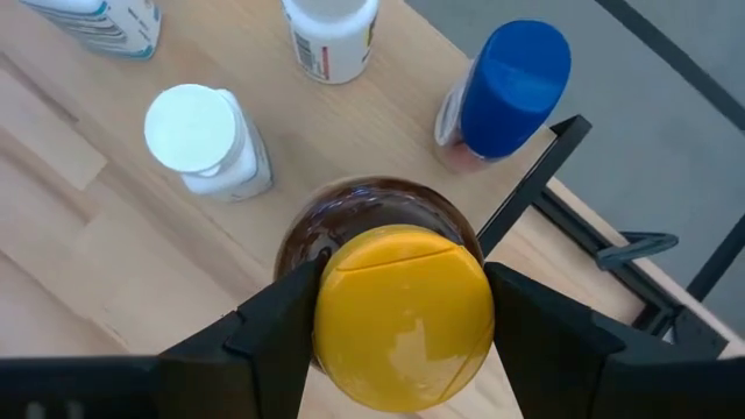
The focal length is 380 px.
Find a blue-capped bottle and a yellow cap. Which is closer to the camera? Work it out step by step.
Blue-capped bottle: at (503, 98), depth: about 16.9 cm
Yellow cap: at (402, 335), depth: about 9.2 cm
Comparison: 9.2 < 16.9
Closer: yellow cap
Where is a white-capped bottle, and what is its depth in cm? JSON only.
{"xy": [114, 25], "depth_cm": 20.4}
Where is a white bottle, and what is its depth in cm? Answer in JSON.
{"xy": [203, 139], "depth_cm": 16.5}
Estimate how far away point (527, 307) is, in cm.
8.1
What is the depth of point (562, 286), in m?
0.409
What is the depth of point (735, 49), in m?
1.333
